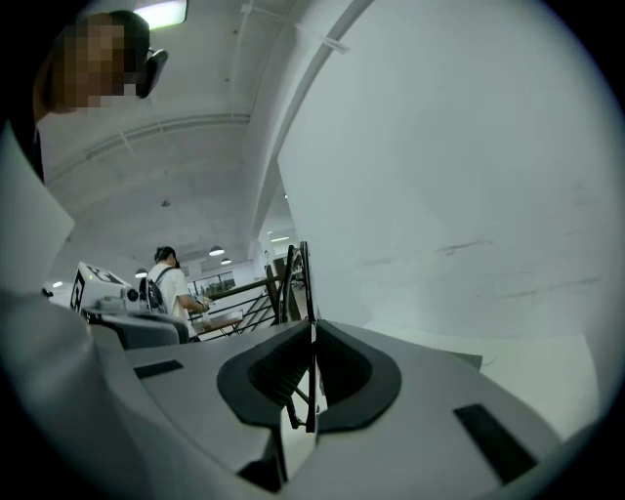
(1) depth of point (264, 181)
Measure in mm. Just the number.
Solution: 1638
(2) How far into the scene is point (237, 197), counting from the camera in mm? Just the number.
Solution: 4045
(3) Checking: how far is point (329, 199) from point (381, 215) in mm? Just the number.
Solution: 330
(4) Would you say point (351, 173) lies more than 1300 millimeters from where the camera is? (yes/no)
Solution: no
(5) Of point (429, 233) and point (381, 215), is the latter farther from the camera? (yes/no)
Solution: yes
(6) Distance of point (253, 230) from the lens in mm? Just the number.
Solution: 3522
(7) What's the distance between point (351, 173) and point (429, 233) in mm? Just the number.
Solution: 404
